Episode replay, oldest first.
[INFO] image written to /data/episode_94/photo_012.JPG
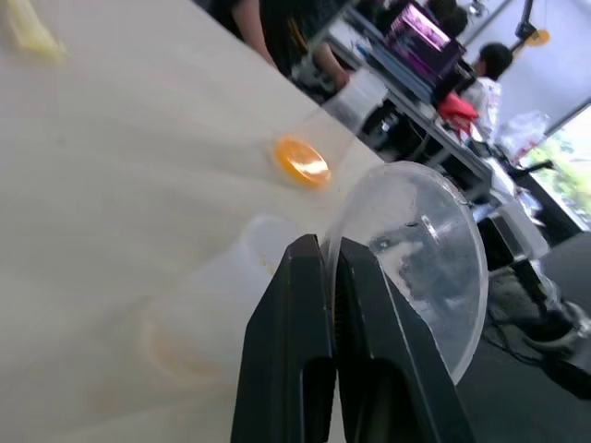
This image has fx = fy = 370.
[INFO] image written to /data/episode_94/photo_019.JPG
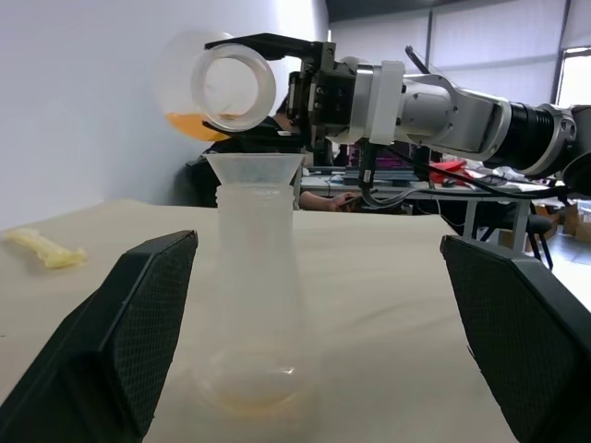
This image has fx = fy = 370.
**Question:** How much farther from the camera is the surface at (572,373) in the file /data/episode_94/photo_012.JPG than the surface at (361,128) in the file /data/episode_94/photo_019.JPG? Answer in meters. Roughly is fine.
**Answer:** 0.13

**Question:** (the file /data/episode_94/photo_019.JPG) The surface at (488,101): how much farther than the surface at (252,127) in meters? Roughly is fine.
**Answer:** 0.06

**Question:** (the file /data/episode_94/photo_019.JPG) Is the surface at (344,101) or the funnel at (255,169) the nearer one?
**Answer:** funnel at (255,169)

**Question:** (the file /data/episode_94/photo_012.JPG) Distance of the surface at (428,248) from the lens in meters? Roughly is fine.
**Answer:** 0.15

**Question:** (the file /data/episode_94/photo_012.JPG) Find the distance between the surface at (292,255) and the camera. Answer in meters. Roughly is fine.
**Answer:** 0.08

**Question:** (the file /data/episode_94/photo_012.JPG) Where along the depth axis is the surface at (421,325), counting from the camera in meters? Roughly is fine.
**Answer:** 0.07

